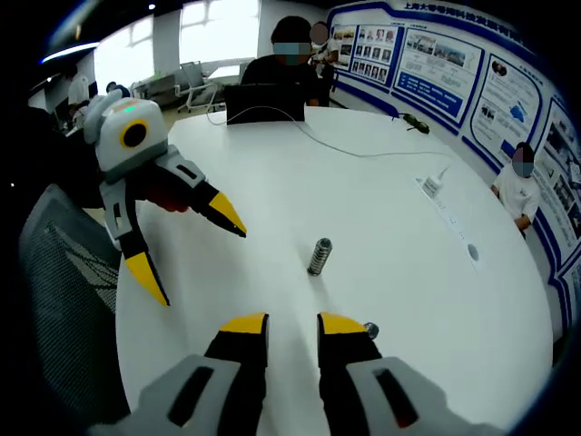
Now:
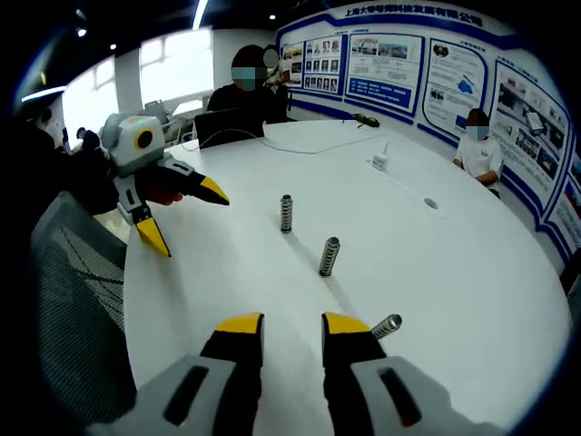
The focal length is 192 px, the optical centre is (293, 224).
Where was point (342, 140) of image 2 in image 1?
[391, 144]
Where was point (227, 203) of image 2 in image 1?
[243, 234]
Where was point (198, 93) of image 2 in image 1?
[239, 59]
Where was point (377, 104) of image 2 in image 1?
[424, 105]
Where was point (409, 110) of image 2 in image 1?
[457, 120]
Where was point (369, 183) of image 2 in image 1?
[417, 214]
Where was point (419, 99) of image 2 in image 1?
[469, 111]
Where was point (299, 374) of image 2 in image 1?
out of view
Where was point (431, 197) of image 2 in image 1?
[474, 244]
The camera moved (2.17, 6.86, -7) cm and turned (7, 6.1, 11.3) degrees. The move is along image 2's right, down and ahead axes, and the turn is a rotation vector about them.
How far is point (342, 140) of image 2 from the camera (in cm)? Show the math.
Match in image 1: (391, 144)
Lens distortion: too large to triangulate
Depth ≈ 61.6 cm
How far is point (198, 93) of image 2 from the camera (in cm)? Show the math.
Match in image 1: (239, 59)
Lens distortion: too large to triangulate
Depth ≈ 299.1 cm
